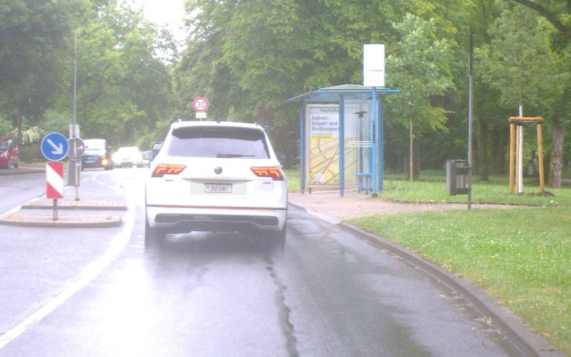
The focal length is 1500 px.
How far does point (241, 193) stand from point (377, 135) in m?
18.6

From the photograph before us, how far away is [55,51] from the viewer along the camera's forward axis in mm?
66674

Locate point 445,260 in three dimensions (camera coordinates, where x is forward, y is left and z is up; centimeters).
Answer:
(1694, -179, -91)

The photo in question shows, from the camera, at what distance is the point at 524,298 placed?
1313cm

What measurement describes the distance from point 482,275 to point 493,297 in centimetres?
135

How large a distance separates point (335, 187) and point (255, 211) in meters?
18.3

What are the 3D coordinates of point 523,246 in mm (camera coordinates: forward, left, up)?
(18481, -2906, -825)

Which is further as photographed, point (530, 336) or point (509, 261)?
point (509, 261)

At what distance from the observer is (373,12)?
48.0 m

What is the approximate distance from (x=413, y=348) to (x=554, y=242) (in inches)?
354

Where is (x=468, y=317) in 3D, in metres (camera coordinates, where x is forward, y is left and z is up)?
(12.95, -1.57, -1.18)

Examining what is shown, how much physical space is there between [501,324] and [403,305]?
1.49 m

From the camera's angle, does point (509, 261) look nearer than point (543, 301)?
No

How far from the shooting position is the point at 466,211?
84.3ft

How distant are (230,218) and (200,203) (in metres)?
0.42

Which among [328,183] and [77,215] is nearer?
[77,215]

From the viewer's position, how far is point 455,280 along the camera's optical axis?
15.3m

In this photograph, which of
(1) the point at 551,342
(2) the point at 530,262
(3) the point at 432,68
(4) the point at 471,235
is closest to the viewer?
(1) the point at 551,342

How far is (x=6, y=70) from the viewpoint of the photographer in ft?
248

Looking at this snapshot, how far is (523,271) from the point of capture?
1527 cm

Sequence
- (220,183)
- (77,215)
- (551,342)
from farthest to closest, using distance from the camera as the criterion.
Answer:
(77,215) > (220,183) > (551,342)

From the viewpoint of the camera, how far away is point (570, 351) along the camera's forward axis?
1006 centimetres

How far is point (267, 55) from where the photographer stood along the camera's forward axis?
48.0m
